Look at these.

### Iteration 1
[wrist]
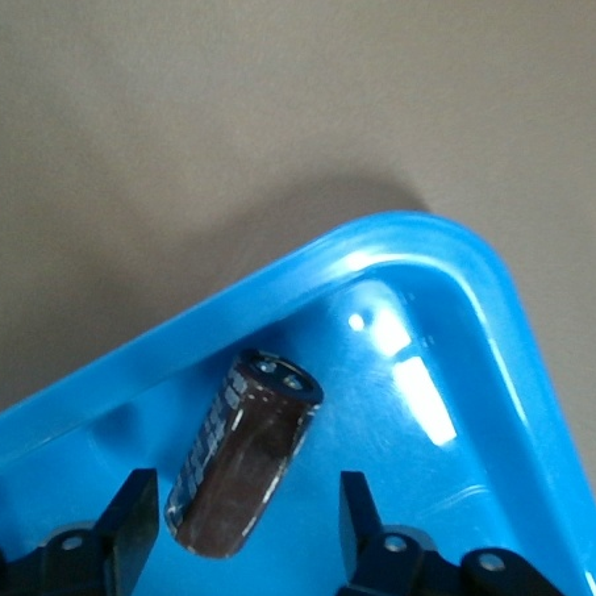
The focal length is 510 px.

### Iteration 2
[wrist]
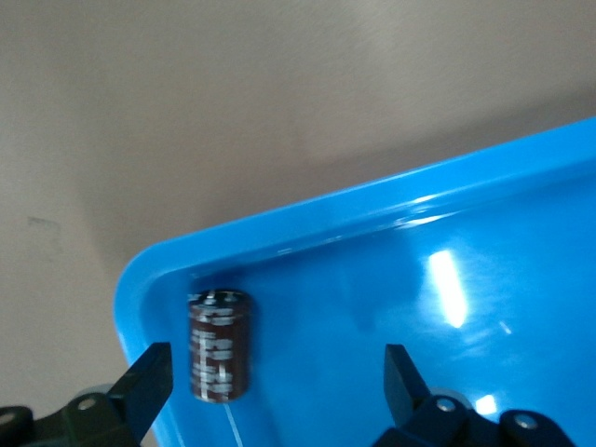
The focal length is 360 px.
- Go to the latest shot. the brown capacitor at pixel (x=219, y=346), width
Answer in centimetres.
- approximately 2.7 cm
